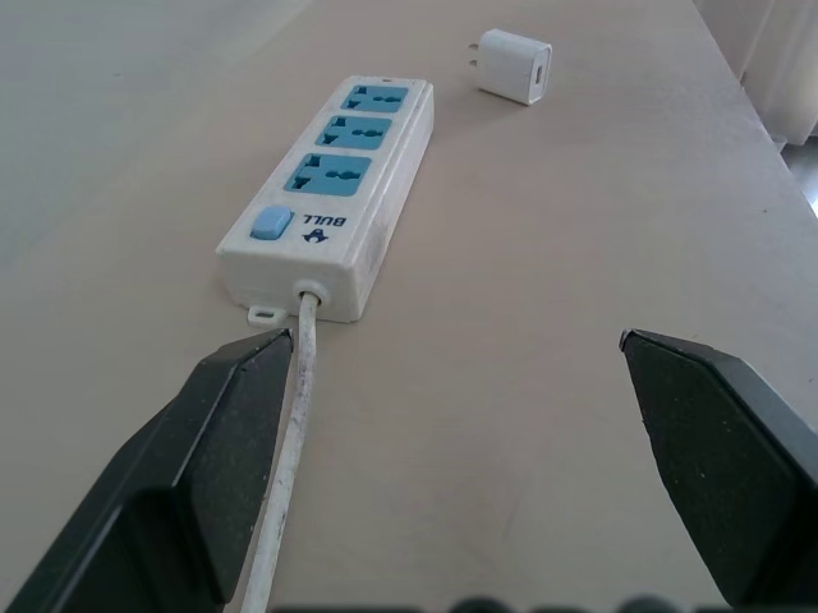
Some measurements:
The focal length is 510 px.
First claim: the power strip is closer to the camera than the white charger. Second claim: the white charger is closer to the camera than the power strip. Which should be accepted, the second claim or the first claim?
the first claim
Splitting the picture with one vertical line so the white charger and the power strip land on different sides, which side gets the power strip: left or right?
left
Trimming the picture from its left side, which would disappear sooner: the white charger or the power strip?
the power strip
A gripper starting at the camera moves straight at a fixed speed. Which of the power strip or the white charger takes less time to reach?
the power strip
